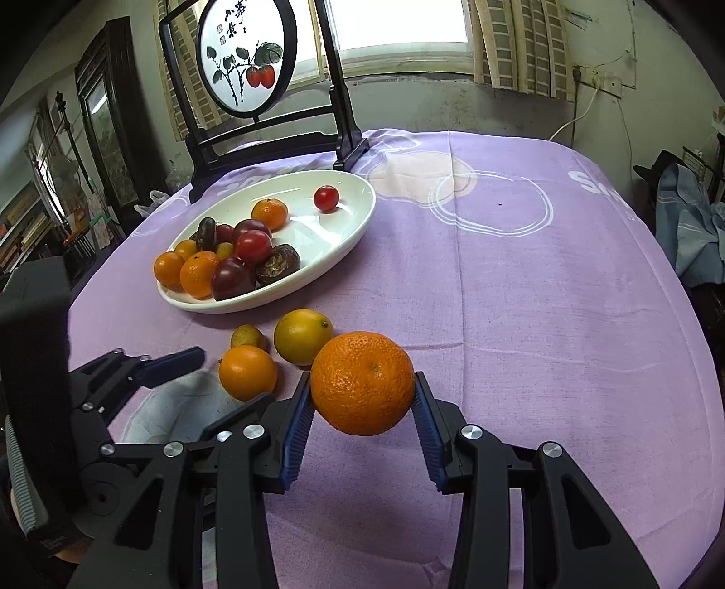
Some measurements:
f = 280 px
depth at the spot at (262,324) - 21.6 cm.
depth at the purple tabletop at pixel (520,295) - 19.1 cm.
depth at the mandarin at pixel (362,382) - 10.0 cm.
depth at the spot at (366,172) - 37.9 cm.
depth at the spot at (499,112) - 72.0 cm.
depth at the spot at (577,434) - 11.6 cm.
